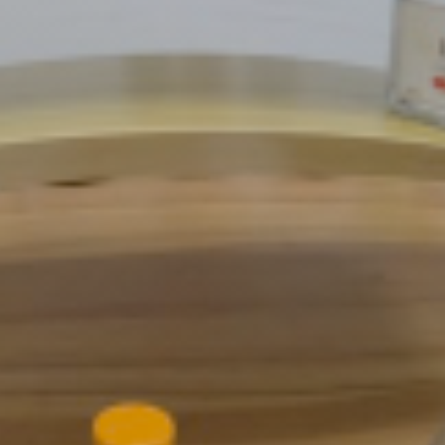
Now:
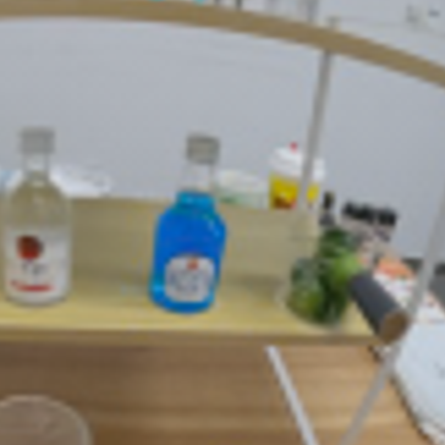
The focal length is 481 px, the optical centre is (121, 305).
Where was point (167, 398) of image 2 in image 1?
[442, 337]
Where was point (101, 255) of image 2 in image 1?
hidden
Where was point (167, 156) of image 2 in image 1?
hidden
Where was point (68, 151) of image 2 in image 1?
hidden
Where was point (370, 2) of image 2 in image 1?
out of view
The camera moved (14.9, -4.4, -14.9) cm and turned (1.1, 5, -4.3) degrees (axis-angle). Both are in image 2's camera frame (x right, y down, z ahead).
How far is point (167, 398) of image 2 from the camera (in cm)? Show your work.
Same point in image 1: (442, 337)
Lens distortion: too large to triangulate
Estimated depth: about 44.2 cm
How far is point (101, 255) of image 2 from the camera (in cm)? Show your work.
Same point in image 1: hidden, so can't triangulate
Estimated depth: about 33.2 cm
